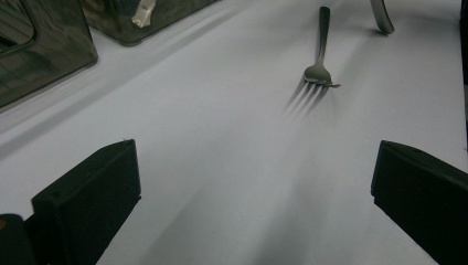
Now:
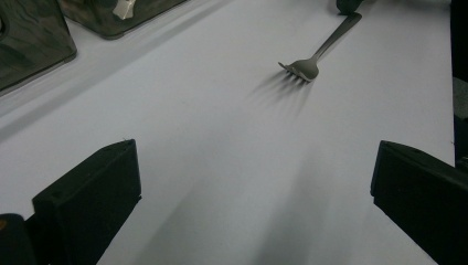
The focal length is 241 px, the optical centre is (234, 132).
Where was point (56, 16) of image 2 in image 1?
[81, 24]
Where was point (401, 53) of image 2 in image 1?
[411, 60]
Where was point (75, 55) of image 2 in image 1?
[96, 61]
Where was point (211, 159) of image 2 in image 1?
[226, 161]
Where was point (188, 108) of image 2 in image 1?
[203, 112]
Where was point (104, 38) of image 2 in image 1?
[123, 44]
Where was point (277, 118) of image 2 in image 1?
[290, 123]
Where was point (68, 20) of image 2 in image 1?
[91, 28]
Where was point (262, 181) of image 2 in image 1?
[276, 183]
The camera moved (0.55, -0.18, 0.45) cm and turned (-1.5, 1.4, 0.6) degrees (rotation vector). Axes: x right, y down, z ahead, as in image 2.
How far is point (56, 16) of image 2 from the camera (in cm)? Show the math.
Match in image 1: (81, 24)
Lens distortion: small
With the camera's turn undone = (81, 24) rotated by (1.5, -1.4, -0.6) degrees = (69, 16)
Disparity in x = 69 − 56 = 13 px
Pixels from centre = 69 − 234 = -165 px
Depth = (focal length × move right − pixels from centre × move ahead) ÷ disparity = (241 × 0.55 − (-165) × 0.45) ÷ 13 = (132.55 − (-74.25)) ÷ 13 = 206.8 ÷ 13 = 15.9 cm
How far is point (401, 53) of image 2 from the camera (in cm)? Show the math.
Match in image 1: (411, 60)
Lens distortion: small
With the camera's turn undone = (411, 60) rotated by (1.5, -1.4, -0.6) degrees = (403, 53)
Disparity in x = 403 − 401 = 2 px, too small to triangulate
Estimated depth ≈ 23.9 cm
